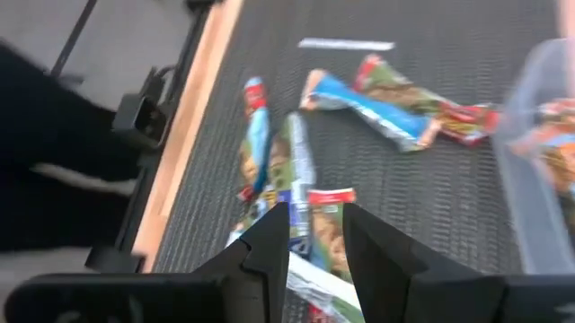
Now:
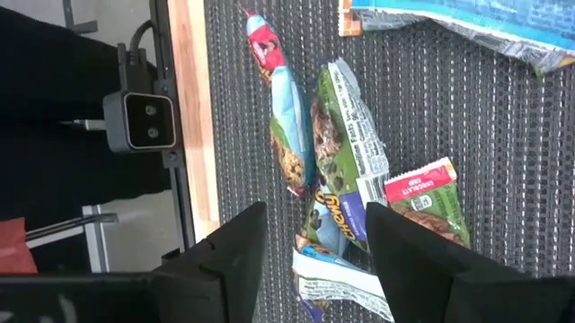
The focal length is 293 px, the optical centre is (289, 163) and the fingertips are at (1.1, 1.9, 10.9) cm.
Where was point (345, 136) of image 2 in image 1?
[291, 155]
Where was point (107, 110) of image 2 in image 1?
[124, 102]
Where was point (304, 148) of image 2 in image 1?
[261, 159]
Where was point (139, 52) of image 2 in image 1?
[161, 80]
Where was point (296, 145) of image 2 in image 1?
[257, 156]
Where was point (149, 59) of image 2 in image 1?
[164, 87]
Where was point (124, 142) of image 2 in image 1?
[128, 124]
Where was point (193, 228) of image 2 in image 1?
[140, 220]
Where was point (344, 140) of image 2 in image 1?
[289, 157]
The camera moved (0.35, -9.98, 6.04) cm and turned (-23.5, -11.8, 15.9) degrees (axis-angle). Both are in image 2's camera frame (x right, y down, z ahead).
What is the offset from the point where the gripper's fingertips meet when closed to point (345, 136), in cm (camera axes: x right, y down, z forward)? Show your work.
Match in image 1: (291, 155)
Lens distortion: small
With the camera's turn undone = (291, 155) rotated by (23.5, 11.8, -15.9) degrees = (335, 16)
Disparity in y = 16 - 136 = -120 px
Pixels from centre = 16 - 163 = -147 px
Depth = (focal length × move down - pixels from centre × move ahead) / disparity = (293 × (-9.98) - (-147) × 6.04) / (-120) = (-2924.14 - (-887.88)) / (-120) = -2036.26 / (-120) = 17.0 cm
Right of the camera = (x - centre x) × depth / focal length = (345 - 289) × 17.0 / 293 = 3.2 cm
Down from the camera = (y - centre y) × depth / focal length = (136 - 163) × 17.0 / 293 = -1.6 cm
Offset = (right, down, depth) - fingertips = (3.2, -1.6, 17.0) - (1.1, 1.9, 10.9) = (2.1, -3.5, 6.1) cm
Between the fingers? no
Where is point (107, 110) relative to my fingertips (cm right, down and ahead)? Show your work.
Match in image 1: (124, 102)
Lens distortion: small
With the camera's turn undone = (124, 102) rotated by (23.5, 11.8, -15.9) degrees = (151, 18)
Disparity in y = 18 - 110 = -92 px
Pixels from centre = 18 - 163 = -145 px
Depth = (focal length × move down - pixels from centre × move ahead) / disparity = (293 × (-9.98) - (-145) × 6.04) / (-92) = (-2924.14 - (-875.8)) / (-92) = -2048.34 / (-92) = 22.3 cm
Right of the camera ≈ -14.1 cm
Down from the camera ≈ -4.1 cm
Offset = (right, down, depth) - fingertips = (-14.1, -4.1, 22.3) - (1.1, 1.9, 10.9) = (-15.2, -6.0, 11.4) cm
Between the fingers? no
